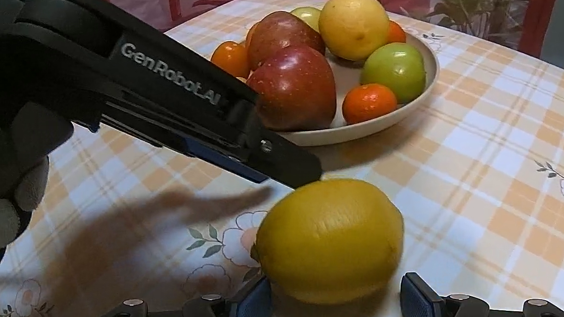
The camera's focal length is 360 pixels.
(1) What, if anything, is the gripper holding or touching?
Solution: The gripper is touching a yellow fruit that resembles a lemon.
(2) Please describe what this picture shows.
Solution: A black gripper is positioned at a yellow, lemon-like fruit above a checked tablecloth with floral motifs, with a bowl of assorted fruit behind it.
(3) Work out whether the loose lemon @ [329, 241] or the checked tablecloth @ [544, 130] is the more distant one. Tell me briefly.
Solution: I'd go with the checked tablecloth.
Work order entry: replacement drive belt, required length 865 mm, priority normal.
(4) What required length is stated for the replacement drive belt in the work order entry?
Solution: The required length stated for the replacement drive belt is 865 mm.
